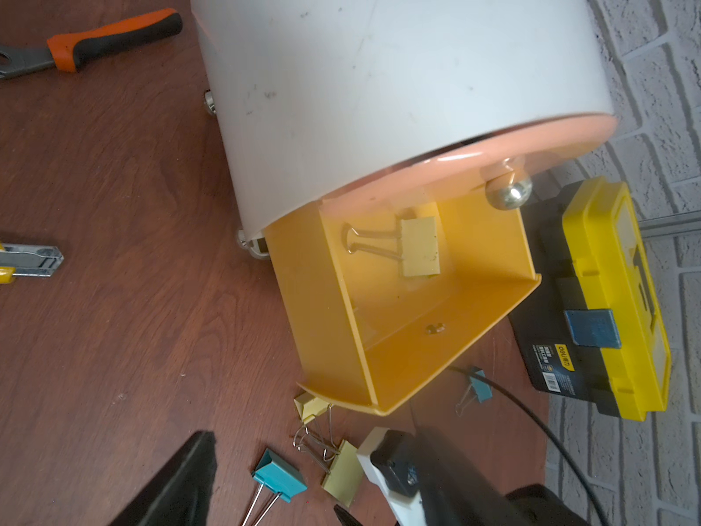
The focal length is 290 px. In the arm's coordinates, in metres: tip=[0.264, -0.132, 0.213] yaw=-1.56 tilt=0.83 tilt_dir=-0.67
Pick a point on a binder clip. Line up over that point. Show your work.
Binder clip: at (420, 249)
Where the gripper would land: (190, 359)
Gap right in the image ≈ 0.162 m
Gap up in the image ≈ 0.089 m
Image right, in the arm's axes = (cos(yaw), sin(yaw)) = (cos(-1.56), sin(-1.56)) = (0.011, -1.000)
Image up, in the arm's axes = (-sin(yaw), cos(yaw)) = (1.000, 0.011)
Move = gap right × image right + gap up × image up = 0.162 × (0.011, -1.000) + 0.089 × (1.000, 0.011) = (0.091, -0.161) m
New position = tip + move = (0.264, -0.132) + (0.091, -0.161) = (0.355, -0.293) m
Distance to move = √(0.091² + (-0.161)²) = 0.185 m
Lined up before moving (within 0.02 m)? 0.185 ≥ 0.02, so no
